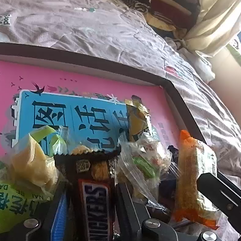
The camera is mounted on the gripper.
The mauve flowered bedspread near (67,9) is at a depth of 491 mm.
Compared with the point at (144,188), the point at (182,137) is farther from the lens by 76 mm.
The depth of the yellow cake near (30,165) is 107 mm.
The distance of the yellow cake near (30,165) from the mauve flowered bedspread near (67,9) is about 543 mm.
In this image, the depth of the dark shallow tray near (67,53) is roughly 235 mm.
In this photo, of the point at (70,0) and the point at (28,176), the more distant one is the point at (70,0).
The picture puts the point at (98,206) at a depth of 107 mm.
